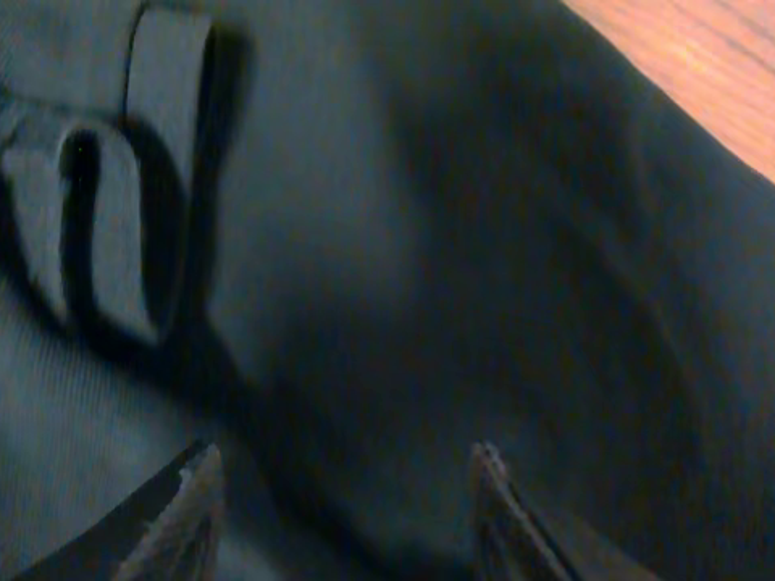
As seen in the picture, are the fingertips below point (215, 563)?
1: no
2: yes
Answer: 1
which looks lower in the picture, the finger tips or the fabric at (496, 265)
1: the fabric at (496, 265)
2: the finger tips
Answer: 2
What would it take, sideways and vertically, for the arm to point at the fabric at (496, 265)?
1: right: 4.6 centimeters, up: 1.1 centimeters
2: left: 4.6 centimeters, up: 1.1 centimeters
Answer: 1
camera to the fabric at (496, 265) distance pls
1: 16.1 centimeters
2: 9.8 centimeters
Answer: 1
